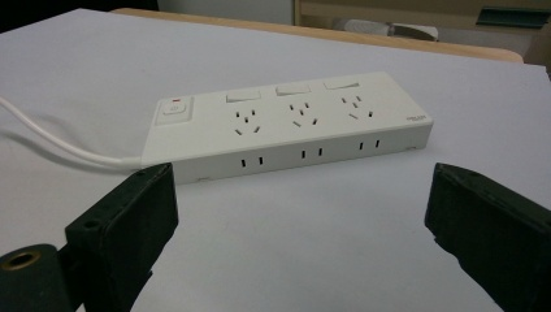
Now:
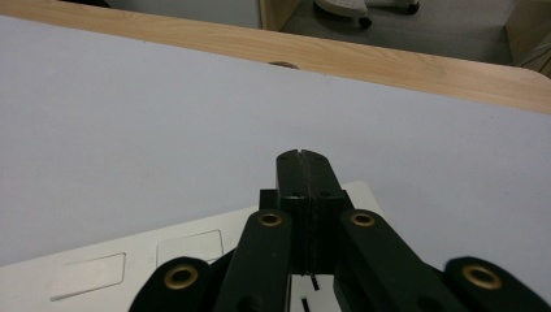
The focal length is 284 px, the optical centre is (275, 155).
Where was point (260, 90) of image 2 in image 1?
[317, 49]
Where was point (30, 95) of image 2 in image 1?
[168, 50]
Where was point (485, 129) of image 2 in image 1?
[462, 66]
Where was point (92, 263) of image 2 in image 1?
[244, 91]
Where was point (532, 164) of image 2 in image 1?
[488, 80]
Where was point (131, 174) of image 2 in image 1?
[243, 80]
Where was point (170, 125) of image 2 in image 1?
[262, 62]
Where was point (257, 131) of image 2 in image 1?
[317, 65]
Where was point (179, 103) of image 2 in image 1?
[265, 54]
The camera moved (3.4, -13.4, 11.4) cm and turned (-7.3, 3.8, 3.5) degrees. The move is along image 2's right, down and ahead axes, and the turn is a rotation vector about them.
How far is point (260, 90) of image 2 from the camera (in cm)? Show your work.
In image 1: (317, 49)
Lens distortion: small
Without the rotation = (317, 49) rotated by (7.3, -3.8, -3.5) degrees = (292, 4)
Parallax in y = 4 − 90 = -86 px
Pixels from centre = 4 − 155 = -151 px
Depth = (focal length × move down − pixels from centre × move ahead) / parallax = (284 × (-13.4) − (-151) × 11.4) / (-86) = (-3805.6 − (-1721.4)) / (-86) = -2084.2 / (-86) = 24.2 cm
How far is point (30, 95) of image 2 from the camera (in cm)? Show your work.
In image 1: (168, 50)
Lens distortion: small
Without the rotation = (168, 50) rotated by (7.3, -3.8, -3.5) degrees = (131, 11)
Parallax in x = 131 − 30 = 101 px
Pixels from centre = 131 − 275 = -144 px
Depth = (focal length × move right − pixels from centre × move ahead) / parallax = (284 × 3.4 − (-144) × 11.4) / 101 = (965.6 − (-1641.6)) / 101 = 2607.2 / 101 = 25.8 cm
